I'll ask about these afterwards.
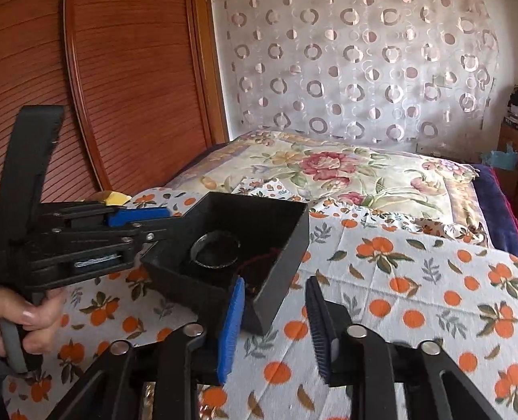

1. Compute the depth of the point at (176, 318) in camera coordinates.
8.6 in
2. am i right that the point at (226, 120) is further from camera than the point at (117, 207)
yes
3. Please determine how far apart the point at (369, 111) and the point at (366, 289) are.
75.6 in
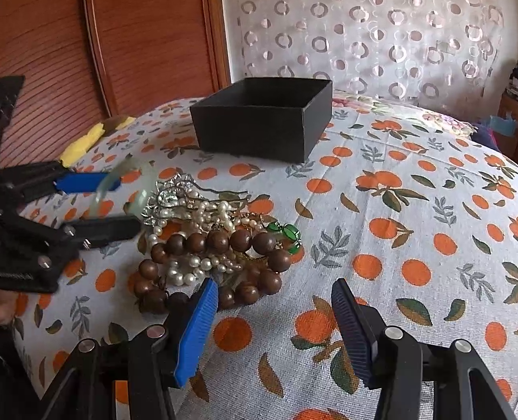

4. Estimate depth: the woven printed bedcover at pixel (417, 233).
6.1 in
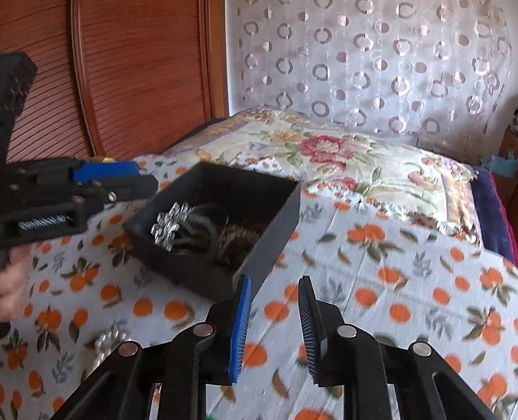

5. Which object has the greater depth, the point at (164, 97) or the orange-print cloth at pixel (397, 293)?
the point at (164, 97)
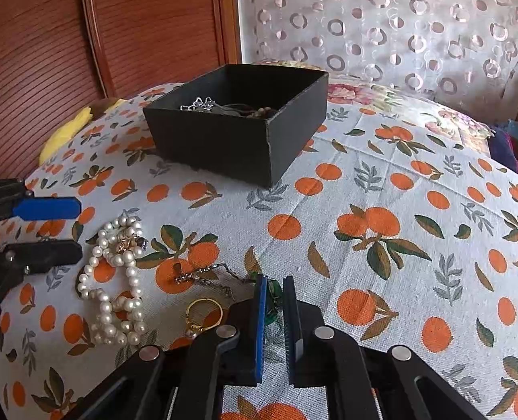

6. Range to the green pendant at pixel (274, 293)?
4.9 in
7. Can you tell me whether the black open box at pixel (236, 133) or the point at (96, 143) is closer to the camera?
the black open box at pixel (236, 133)
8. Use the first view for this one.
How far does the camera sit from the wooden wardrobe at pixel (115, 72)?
30.2 in
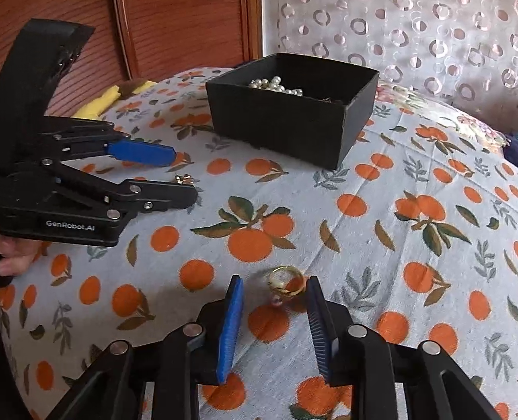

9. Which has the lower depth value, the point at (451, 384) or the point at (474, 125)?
the point at (451, 384)
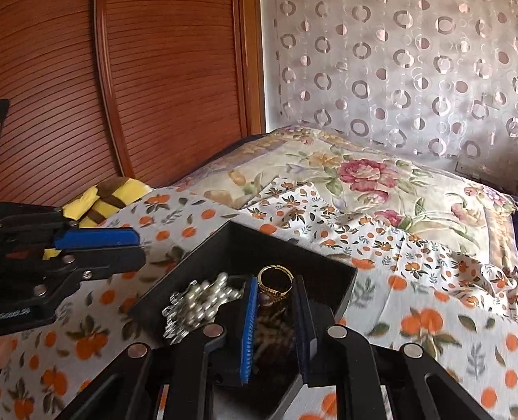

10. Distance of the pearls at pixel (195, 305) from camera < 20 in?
yes
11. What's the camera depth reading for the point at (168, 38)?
30.3 in
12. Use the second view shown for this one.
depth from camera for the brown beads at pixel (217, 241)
5.7 in
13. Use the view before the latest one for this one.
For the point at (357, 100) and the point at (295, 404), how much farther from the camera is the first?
2.9 in
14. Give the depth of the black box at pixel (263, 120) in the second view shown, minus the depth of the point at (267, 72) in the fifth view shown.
-1.6 in
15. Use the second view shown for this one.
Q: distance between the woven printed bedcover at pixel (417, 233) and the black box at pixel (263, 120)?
6.4 in
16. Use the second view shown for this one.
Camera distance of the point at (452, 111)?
57.9 in
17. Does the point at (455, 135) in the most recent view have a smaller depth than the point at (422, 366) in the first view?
no
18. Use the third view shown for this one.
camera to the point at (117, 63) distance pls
28.9 in
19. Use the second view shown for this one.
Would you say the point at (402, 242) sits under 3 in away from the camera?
no
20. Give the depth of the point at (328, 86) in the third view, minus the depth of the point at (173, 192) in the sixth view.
54.5 in
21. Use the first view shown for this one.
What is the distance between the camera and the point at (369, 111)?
68.3 in
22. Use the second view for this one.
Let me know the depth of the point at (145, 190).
6.0 in
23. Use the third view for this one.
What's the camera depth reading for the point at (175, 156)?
35.2 in
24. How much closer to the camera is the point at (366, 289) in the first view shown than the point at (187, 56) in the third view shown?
32.7 in
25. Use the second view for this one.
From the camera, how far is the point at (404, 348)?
2.3 in
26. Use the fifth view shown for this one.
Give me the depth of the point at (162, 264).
5.6 in
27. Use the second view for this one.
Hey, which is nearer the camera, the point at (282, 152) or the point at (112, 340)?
the point at (112, 340)
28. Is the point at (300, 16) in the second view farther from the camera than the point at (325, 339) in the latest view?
yes
